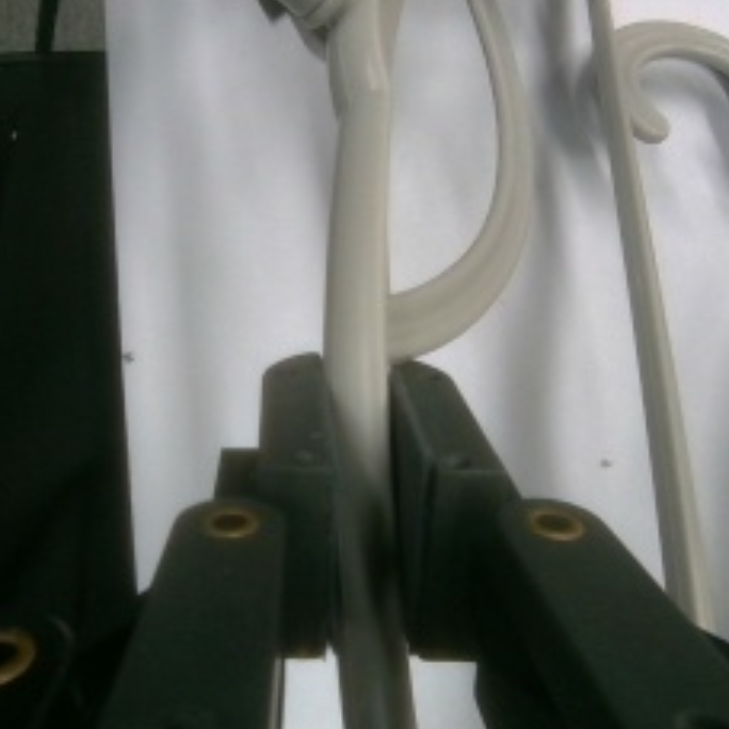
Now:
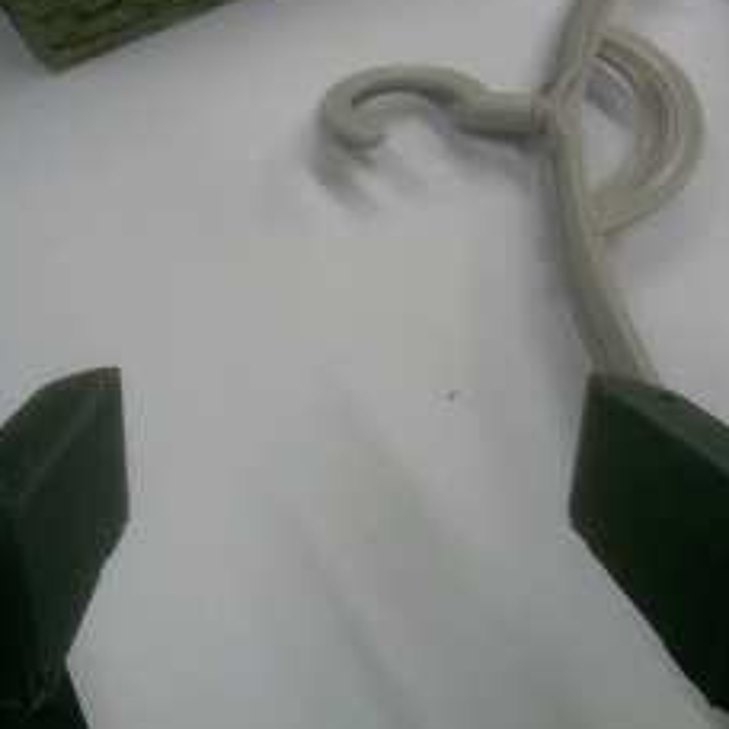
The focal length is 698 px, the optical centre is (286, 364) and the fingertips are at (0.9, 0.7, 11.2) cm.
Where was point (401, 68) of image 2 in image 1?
[716, 40]
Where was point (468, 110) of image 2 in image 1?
out of view
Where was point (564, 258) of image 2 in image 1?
out of view
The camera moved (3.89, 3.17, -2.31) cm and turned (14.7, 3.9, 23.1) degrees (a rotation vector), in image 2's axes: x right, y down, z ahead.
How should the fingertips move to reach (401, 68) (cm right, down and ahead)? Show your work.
Same point in image 1: (716, 40)
Lens distortion: small
With the camera's turn undone = (716, 40) rotated by (-14.7, -3.9, -23.1) degrees = (510, 129)
Parallax in x = 510 - 401 = 109 px
Pixels from centre = 510 - 286 = 224 px
Depth = (focal length · move right - pixels from centre · move ahead) / parallax = (698 · 3.89 - 224 · (-2.31)) / 109 = (2715.22 - (-517.44)) / 109 = 3232.66 / 109 = 29.7 cm
Right of the camera = (x - centre x) · depth / focal length = (401 - 286) · 29.7 / 698 = 4.9 cm
Down from the camera = (y - centre y) · depth / focal length = (68 - 364) · 29.7 / 698 = -12.6 cm
From the fingertips = (right, down, depth) - fingertips = (4.9, -12.6, 29.7) - (0.9, 0.7, 11.2) = (4.0, -13.3, 18.5) cm
Between the fingers? no
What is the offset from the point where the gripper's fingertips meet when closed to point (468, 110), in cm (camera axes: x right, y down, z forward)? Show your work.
Same point in image 1: out of view, so can't triangulate
Depth by eye ≈ 27.5 cm
Right of the camera = (x - centre x) · depth / focal length = (468 - 286) · 27.5 / 698 = 7.2 cm
Down from the camera = (y - centre y) · depth / focal length = (110 - 364) · 27.5 / 698 = -10.0 cm
From the fingertips = (right, down, depth) - fingertips = (7.2, -10.0, 27.5) - (0.9, 0.7, 11.2) = (6.3, -10.7, 16.3) cm
Between the fingers? no
